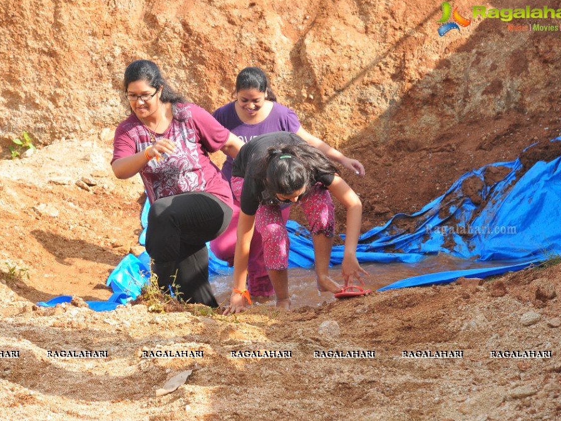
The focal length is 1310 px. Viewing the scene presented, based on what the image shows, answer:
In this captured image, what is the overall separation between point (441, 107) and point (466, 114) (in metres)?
0.34

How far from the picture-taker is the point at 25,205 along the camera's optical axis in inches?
489

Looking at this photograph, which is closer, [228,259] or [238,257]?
[238,257]

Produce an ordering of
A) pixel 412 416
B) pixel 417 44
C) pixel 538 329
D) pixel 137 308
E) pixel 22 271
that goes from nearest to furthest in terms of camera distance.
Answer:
pixel 412 416 → pixel 538 329 → pixel 137 308 → pixel 22 271 → pixel 417 44

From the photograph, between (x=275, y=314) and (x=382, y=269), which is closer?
(x=275, y=314)

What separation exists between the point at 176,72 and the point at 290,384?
10502 millimetres

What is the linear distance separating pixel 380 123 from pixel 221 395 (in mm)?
10223

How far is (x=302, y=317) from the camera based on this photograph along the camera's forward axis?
7263mm

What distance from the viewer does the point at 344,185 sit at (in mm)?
7751

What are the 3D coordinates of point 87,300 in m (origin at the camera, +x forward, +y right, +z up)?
(9.30, -1.38, -0.64)

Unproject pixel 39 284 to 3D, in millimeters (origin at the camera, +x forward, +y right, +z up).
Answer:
(9677, -1792, -551)

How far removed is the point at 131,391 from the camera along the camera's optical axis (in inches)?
217

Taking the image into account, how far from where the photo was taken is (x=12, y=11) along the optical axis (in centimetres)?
1523

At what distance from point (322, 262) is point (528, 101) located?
6502mm

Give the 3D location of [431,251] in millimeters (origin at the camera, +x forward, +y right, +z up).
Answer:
(10983, 1270, -344)

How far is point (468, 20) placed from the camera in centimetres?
1497

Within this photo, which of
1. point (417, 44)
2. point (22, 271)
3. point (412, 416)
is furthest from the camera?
point (417, 44)

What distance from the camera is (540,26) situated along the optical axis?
47.5 feet

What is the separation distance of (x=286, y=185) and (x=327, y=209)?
1.25 m

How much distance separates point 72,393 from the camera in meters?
5.49

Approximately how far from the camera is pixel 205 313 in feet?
23.8

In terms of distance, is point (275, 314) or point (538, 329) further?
point (275, 314)

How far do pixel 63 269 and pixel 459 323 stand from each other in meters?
5.08
